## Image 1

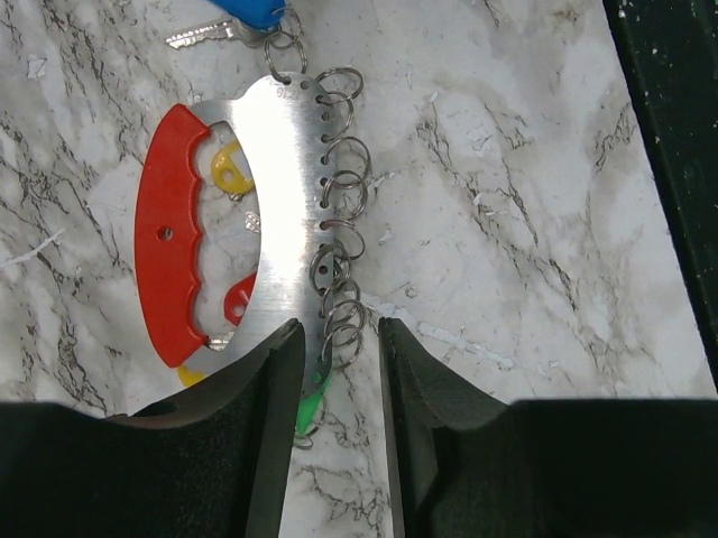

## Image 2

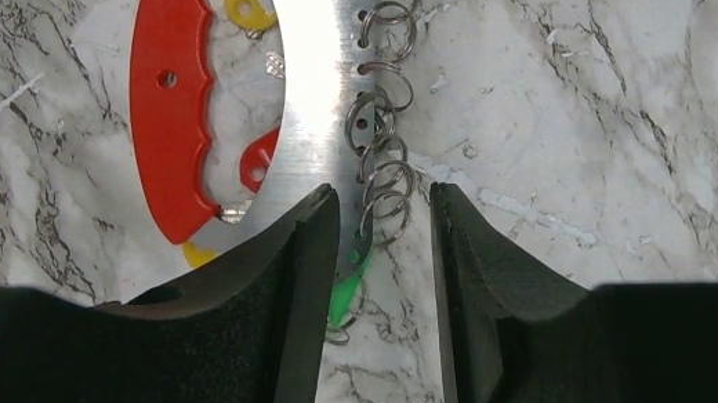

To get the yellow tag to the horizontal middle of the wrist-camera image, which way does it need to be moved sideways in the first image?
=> right
